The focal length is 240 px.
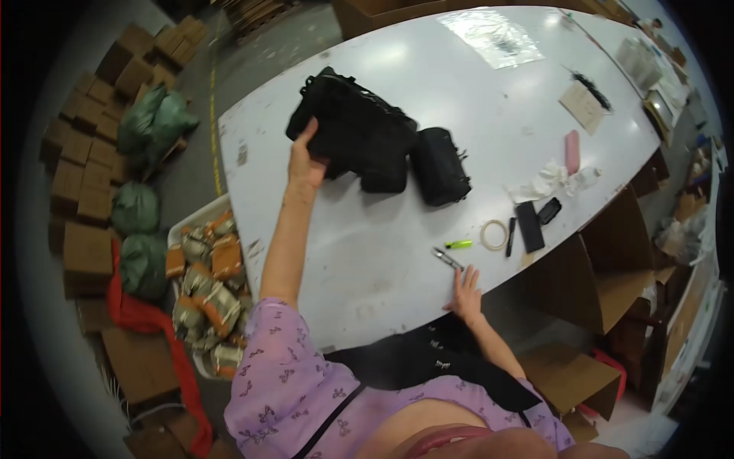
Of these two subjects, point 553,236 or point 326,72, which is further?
point 553,236

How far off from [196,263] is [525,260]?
131.7 cm

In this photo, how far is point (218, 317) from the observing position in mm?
703

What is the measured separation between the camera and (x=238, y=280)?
847 mm

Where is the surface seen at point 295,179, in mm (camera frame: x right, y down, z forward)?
(-129, -76, 354)

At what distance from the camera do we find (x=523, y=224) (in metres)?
0.646

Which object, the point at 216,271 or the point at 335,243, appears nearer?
the point at 335,243

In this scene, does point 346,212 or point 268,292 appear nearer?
point 268,292

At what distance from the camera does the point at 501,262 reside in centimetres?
64.9

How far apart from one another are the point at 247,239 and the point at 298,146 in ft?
2.025

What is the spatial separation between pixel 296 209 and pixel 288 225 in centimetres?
2.9

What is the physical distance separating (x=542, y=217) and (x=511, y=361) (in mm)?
482

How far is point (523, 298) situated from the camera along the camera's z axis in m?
1.120

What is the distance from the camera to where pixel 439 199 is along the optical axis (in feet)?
2.087

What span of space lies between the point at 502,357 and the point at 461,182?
46.6 cm

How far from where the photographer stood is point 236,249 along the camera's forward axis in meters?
0.857

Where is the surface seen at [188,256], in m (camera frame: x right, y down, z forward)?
(-0.894, 0.138, 0.843)

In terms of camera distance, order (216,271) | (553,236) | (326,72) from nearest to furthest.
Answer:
(326,72)
(553,236)
(216,271)

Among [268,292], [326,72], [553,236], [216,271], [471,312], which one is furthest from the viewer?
[216,271]

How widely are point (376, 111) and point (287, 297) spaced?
34.2 centimetres

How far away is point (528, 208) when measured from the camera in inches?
25.52

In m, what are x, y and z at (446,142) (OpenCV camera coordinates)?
(0.203, -0.248, 0.629)

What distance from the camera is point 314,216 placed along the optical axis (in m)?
0.750
